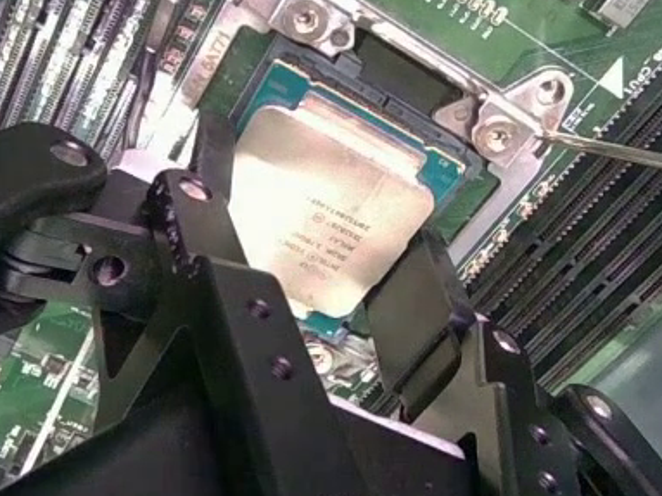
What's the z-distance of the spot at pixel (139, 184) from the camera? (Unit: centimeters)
11.8 cm
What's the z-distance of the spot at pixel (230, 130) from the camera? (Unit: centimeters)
14.0 cm
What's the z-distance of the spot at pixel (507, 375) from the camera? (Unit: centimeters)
11.1 cm
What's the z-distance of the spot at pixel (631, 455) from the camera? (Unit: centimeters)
10.8 cm
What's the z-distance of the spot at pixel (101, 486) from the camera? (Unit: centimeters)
6.3 cm
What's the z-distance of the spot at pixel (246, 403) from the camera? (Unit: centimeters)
7.1 cm
